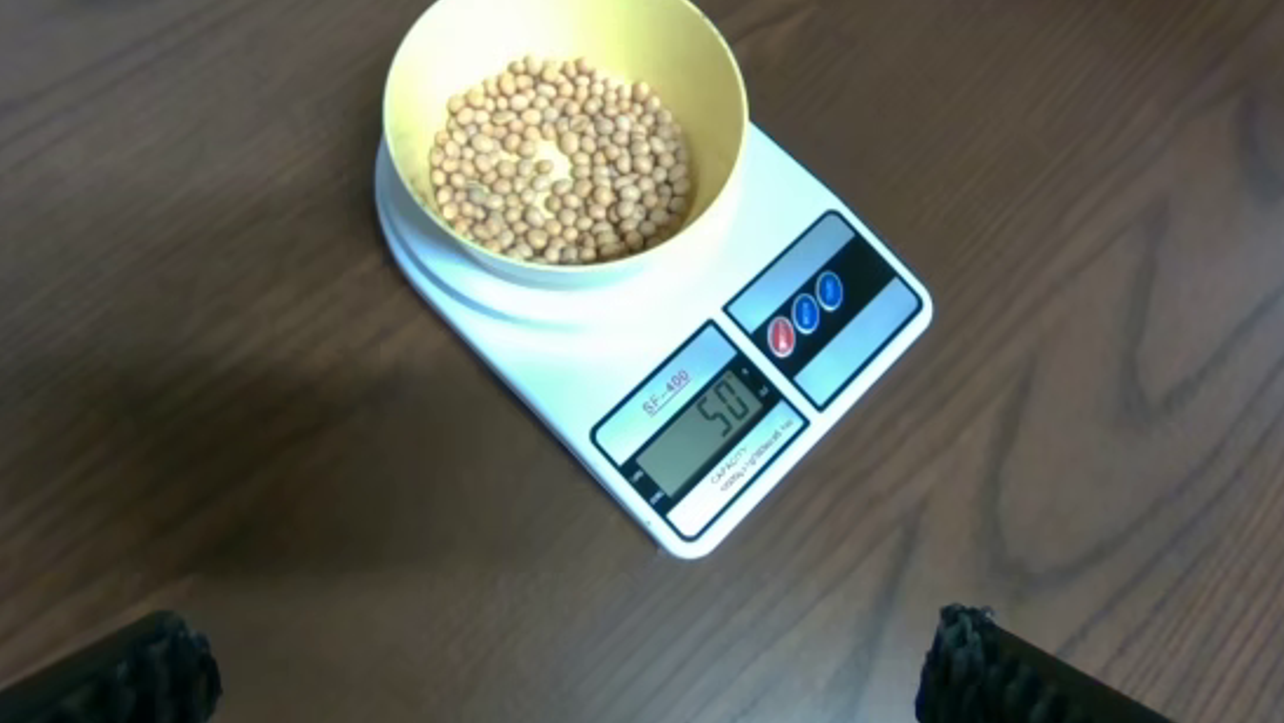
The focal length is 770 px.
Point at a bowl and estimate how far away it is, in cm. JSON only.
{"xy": [611, 17], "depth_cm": 28.8}
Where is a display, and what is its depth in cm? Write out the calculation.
Location: (717, 416)
Edges: (654, 480), (746, 388)
Span in pixels = sqrt((746 - 654)^2 + (480 - 388)^2) = 130 px
Actual span ≈ 5.0 cm
Depth = focal length * actual span / span in pixels = 770 * 5.0 / 130 = 29.6 cm
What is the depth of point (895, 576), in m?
0.288
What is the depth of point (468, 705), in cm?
26.8
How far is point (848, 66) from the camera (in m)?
0.361
